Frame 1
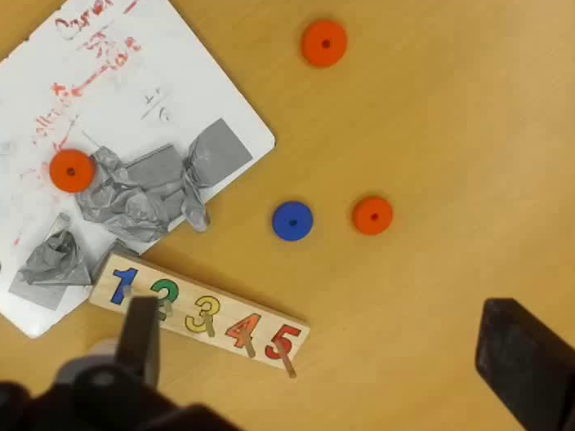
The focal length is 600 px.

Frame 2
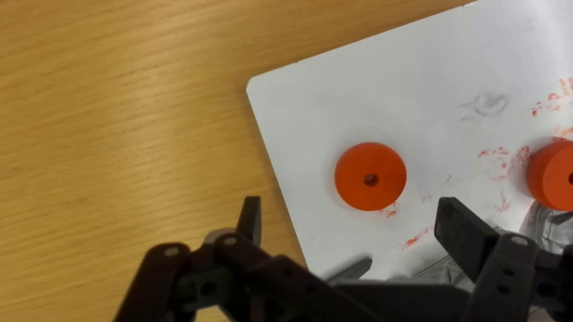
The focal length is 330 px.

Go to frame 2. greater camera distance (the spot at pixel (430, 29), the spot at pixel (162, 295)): The spot at pixel (430, 29).
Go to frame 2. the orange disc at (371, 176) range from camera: 18.5 centimeters.
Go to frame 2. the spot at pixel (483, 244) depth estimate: 12.4 centimeters.
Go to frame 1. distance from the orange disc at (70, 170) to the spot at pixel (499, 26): 38.4 centimeters.
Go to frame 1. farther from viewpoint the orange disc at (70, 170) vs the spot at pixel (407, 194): The spot at pixel (407, 194).
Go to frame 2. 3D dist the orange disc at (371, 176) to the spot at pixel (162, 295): 12.9 centimeters.
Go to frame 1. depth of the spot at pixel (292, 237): 57.0 centimeters.
